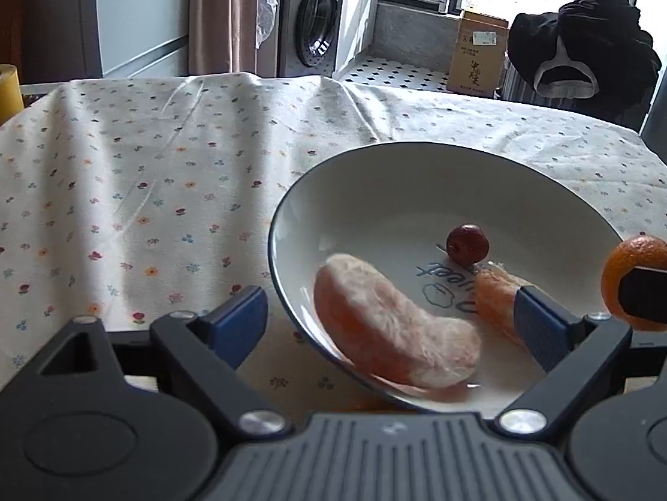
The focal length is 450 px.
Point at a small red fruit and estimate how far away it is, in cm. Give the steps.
Pixel: (465, 244)
Edges: (448, 255), (484, 234)
Span in pixels = √((484 − 448)² + (255 − 234)²) = 42 px
Real span ≈ 2.4 cm
Distance = focal length × real span ÷ span in pixels = 450 × 2.4 ÷ 42 = 25.7 cm
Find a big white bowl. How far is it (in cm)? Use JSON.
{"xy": [389, 203], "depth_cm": 28.1}
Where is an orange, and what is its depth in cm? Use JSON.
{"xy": [636, 252], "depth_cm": 15.8}
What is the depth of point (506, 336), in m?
0.216
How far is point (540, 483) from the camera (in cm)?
4.6
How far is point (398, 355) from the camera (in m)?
0.152
